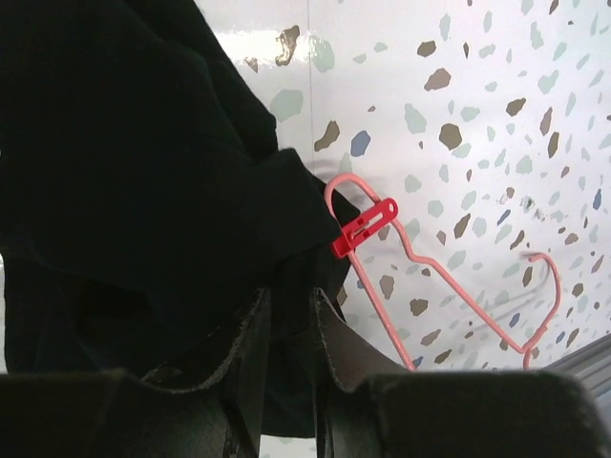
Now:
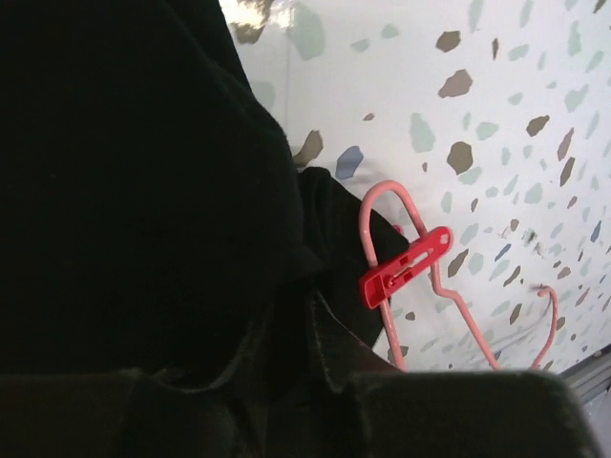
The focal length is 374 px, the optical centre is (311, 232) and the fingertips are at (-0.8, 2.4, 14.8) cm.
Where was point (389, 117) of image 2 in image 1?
[387, 108]
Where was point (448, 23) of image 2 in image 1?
[424, 36]
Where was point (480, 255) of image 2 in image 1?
[482, 219]
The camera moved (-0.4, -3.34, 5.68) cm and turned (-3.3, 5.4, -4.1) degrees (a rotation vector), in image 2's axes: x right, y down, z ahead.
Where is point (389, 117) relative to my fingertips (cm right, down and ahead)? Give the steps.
In image 1: (387, 108)
Lens distortion: small
Without the rotation = (387, 108) rotated by (3.3, -5.4, 4.1) degrees = (362, 90)
Parallax in x = 362 - 389 = -27 px
Pixels from centre = 362 - 311 = 51 px
Depth = (focal length × move right - pixels from centre × move ahead) / parallax = (374 × (-0.4) - 51 × 5.68) / (-27) = (-149.6 - 289.68) / (-27) = -439.28 / (-27) = 16.3 cm
Right of the camera = (x - centre x) × depth / focal length = (389 - 311) × 16.3 / 374 = 3.4 cm
Down from the camera = (y - centre y) × depth / focal length = (117 - 232) × 16.3 / 374 = -5.0 cm
Offset = (right, down, depth) - fingertips = (3.4, -5.0, 16.3) - (-0.8, 2.4, 14.8) = (4.2, -7.4, 1.5) cm
Between the fingers? no
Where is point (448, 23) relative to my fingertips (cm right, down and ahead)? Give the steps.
In image 1: (424, 36)
Lens distortion: small
Without the rotation = (424, 36) rotated by (3.3, -5.4, 4.1) degrees = (404, 21)
Parallax in x = 404 - 448 = -44 px
Pixels from centre = 404 - 311 = 93 px
Depth = (focal length × move right - pixels from centre × move ahead) / parallax = (374 × (-0.4) - 93 × 5.68) / (-44) = (-149.6 - 528.24) / (-44) = -677.84 / (-44) = 15.4 cm
Right of the camera = (x - centre x) × depth / focal length = (448 - 311) × 15.4 / 374 = 5.6 cm
Down from the camera = (y - centre y) × depth / focal length = (23 - 232) × 15.4 / 374 = -8.6 cm
Offset = (right, down, depth) - fingertips = (5.6, -8.6, 15.4) - (-0.8, 2.4, 14.8) = (6.4, -11.0, 0.6) cm
Between the fingers? no
